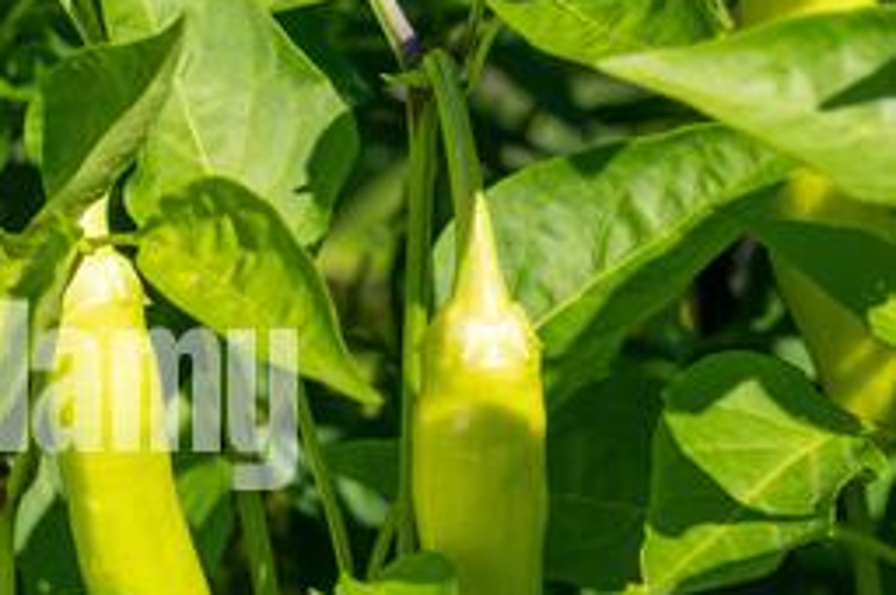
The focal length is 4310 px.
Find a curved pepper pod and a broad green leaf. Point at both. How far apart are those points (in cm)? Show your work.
Curved pepper pod: at (484, 530), depth ≈ 94.8 cm
Broad green leaf: at (617, 236), depth ≈ 99.1 cm
Offset in the image plane ≈ 7.5 cm
Depth offset = 99.1 - 94.8 = 4.3 cm
Straight-line distance = sqrt(offset in the image plane^2 + depth offset^2) = sqrt(7.5^2 + 4.3^2) = 8.6 cm
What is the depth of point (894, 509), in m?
1.184
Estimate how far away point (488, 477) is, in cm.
94.1
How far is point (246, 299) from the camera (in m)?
0.923
